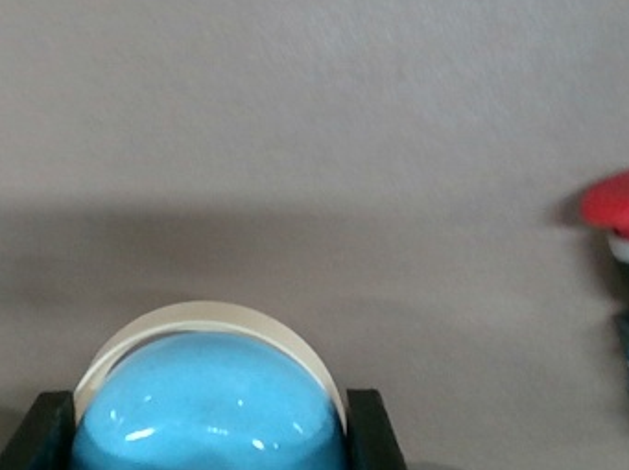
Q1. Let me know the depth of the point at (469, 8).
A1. ~0.204 metres

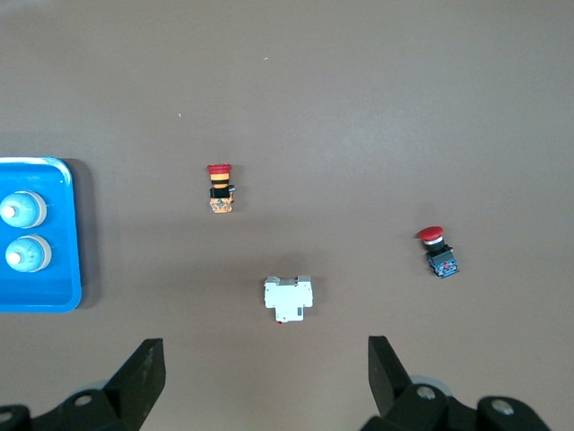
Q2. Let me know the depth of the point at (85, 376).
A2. ~0.637 metres

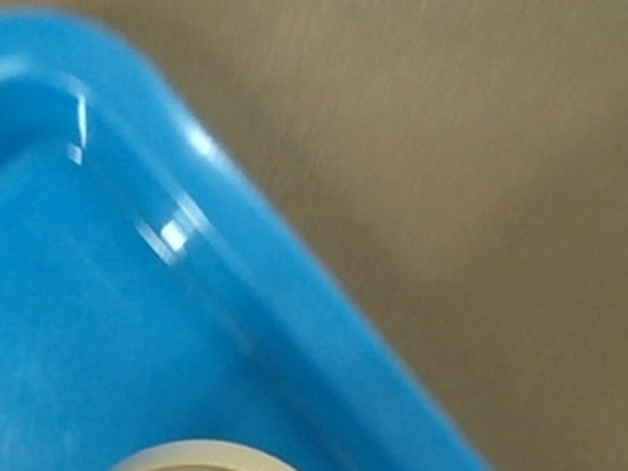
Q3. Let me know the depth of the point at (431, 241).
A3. ~0.211 metres

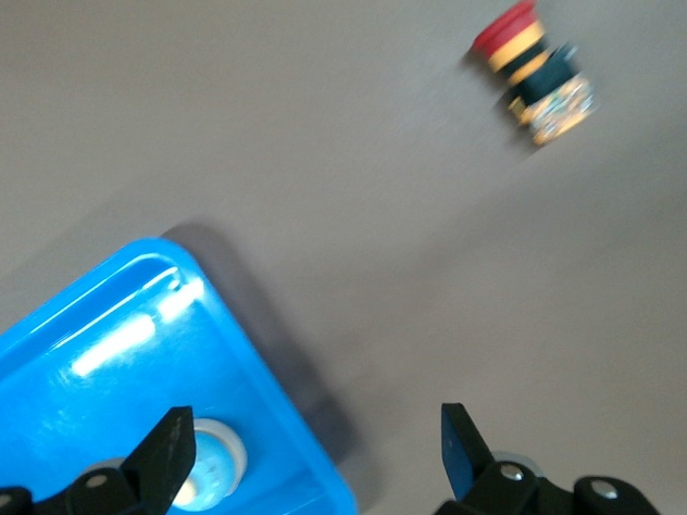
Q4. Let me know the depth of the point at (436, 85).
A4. ~0.276 metres

